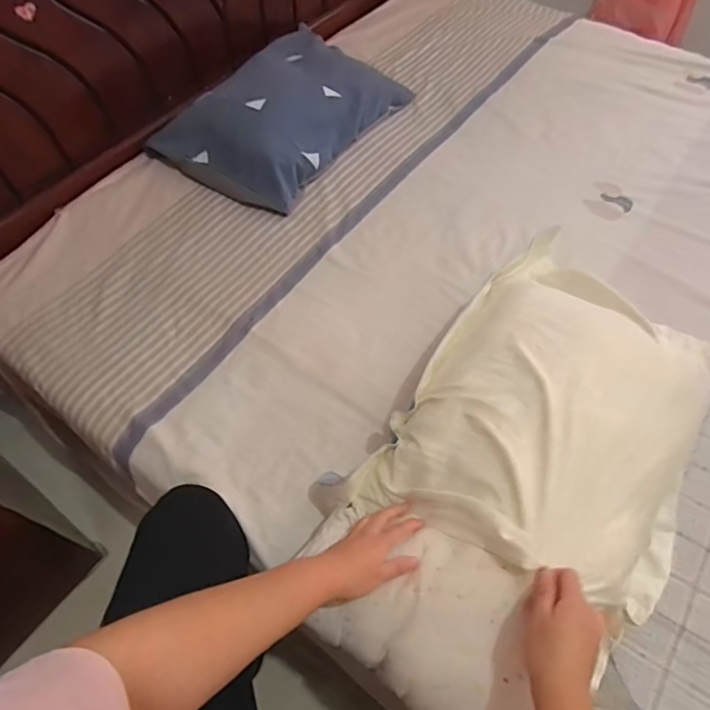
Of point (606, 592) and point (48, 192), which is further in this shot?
point (48, 192)

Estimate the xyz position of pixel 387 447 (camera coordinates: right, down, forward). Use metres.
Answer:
(0.045, 0.129, 0.698)

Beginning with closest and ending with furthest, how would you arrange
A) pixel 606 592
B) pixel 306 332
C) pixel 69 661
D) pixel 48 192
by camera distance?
pixel 69 661 < pixel 606 592 < pixel 306 332 < pixel 48 192

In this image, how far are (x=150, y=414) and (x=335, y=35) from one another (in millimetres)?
1178

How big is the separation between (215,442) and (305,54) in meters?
0.972

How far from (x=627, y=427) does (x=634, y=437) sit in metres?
0.014

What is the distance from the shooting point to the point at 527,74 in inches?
52.07

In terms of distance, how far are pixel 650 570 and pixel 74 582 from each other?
1.102 metres

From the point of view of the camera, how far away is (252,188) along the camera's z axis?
1.065m

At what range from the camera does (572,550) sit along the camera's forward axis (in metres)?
0.559

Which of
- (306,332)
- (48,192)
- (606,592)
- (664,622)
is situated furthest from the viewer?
(48,192)

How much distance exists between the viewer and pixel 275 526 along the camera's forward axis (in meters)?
0.741

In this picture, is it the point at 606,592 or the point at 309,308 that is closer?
the point at 606,592

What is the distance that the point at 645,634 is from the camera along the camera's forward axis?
66.5 centimetres

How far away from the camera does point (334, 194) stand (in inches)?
42.87

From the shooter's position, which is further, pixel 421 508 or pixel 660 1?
pixel 660 1

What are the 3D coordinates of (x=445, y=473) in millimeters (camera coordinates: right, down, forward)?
(116, 151, 638)

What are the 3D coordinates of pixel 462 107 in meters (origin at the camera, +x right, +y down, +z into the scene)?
(0.272, -0.626, 1.267)

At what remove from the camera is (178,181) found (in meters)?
1.103

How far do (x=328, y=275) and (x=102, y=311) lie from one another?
43.5cm

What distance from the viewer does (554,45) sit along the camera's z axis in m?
1.390

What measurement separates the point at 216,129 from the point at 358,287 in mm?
479

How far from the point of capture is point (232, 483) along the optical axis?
77.0cm
